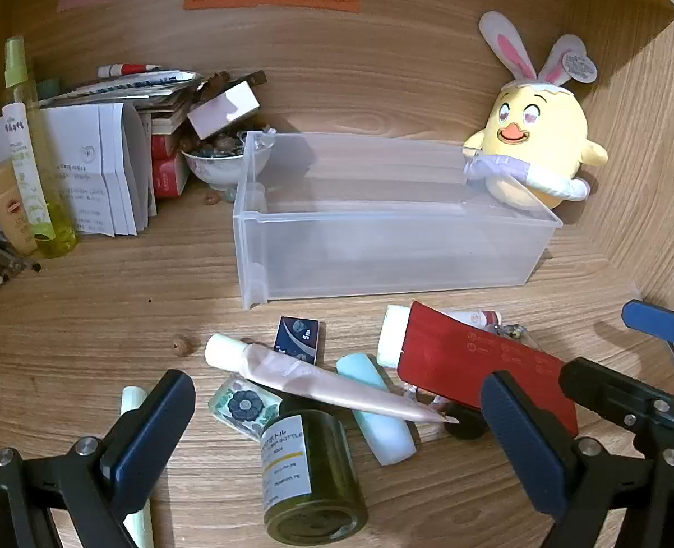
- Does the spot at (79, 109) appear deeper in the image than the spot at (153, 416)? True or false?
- true
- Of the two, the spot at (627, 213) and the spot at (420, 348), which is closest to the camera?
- Should be the spot at (420, 348).
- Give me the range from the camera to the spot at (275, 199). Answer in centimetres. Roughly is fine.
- About 36 cm.
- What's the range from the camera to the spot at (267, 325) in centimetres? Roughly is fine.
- Maybe 23 cm.
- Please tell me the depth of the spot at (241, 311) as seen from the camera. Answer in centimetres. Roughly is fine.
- 24 cm from the camera.
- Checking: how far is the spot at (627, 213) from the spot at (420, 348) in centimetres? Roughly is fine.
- About 37 cm apart.
